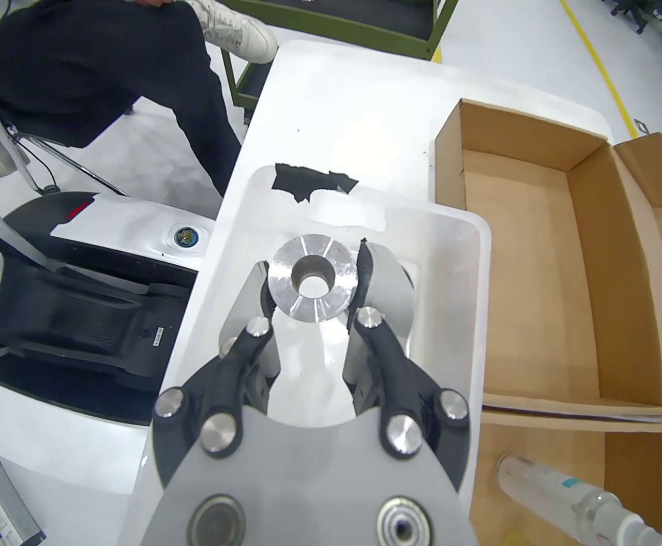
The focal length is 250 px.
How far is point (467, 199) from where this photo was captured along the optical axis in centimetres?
30.9

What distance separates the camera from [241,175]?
0.311 m

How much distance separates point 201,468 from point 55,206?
744 mm

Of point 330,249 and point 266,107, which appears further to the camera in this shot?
point 266,107

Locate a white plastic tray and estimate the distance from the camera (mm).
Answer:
[480,290], 177 mm

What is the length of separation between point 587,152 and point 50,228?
94.3 centimetres

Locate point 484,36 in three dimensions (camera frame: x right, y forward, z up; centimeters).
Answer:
(99.1, 139.5, 136.9)

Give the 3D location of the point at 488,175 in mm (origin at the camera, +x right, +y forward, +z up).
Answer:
(221, 323, 113)

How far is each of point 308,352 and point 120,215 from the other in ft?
1.762

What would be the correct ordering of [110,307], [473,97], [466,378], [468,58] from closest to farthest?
[466,378] → [473,97] → [110,307] → [468,58]

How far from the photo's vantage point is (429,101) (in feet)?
1.203

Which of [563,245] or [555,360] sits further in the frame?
[563,245]

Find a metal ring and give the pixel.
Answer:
[334,263]

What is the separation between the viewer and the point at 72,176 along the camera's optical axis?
2.983 feet

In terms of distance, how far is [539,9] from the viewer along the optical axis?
160.3cm

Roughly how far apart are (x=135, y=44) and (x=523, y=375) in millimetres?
744

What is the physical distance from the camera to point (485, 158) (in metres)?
0.331

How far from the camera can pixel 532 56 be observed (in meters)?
1.371

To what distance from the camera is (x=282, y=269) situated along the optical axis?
0.109 metres

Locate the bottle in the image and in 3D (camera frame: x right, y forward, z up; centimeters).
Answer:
(559, 493), at (17.5, 15.4, -17.3)
